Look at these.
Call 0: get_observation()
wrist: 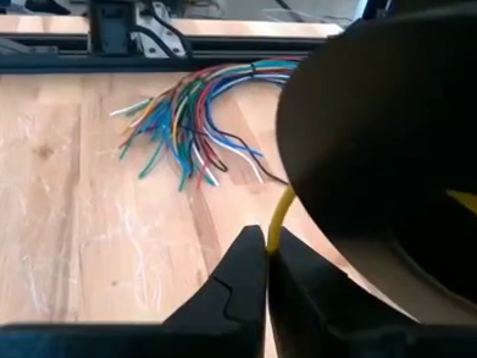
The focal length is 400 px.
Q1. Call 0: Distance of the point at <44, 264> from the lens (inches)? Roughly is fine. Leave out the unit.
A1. 10

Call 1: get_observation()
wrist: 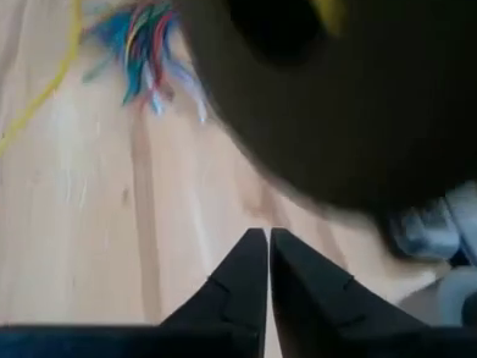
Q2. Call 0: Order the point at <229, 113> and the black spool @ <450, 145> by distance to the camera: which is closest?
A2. black spool @ <450, 145>

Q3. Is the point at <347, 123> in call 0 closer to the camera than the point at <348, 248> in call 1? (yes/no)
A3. yes

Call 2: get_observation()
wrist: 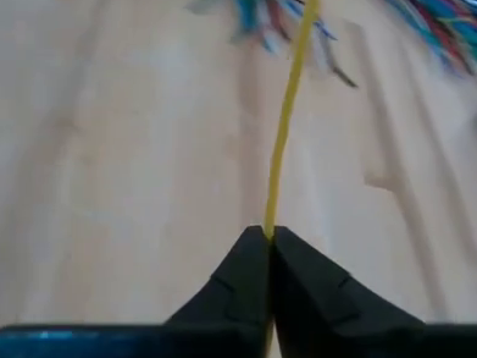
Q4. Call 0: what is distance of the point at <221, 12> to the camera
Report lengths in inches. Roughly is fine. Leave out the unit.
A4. 106

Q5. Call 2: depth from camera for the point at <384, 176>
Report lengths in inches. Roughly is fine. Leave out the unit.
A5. 10

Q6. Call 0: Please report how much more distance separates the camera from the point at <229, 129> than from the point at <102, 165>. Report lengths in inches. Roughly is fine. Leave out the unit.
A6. 3

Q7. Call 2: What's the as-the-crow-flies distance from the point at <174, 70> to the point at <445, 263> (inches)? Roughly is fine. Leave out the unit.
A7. 8

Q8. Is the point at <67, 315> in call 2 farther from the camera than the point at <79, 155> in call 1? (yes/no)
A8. no

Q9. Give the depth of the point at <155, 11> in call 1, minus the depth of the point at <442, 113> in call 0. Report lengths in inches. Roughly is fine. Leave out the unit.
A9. 13

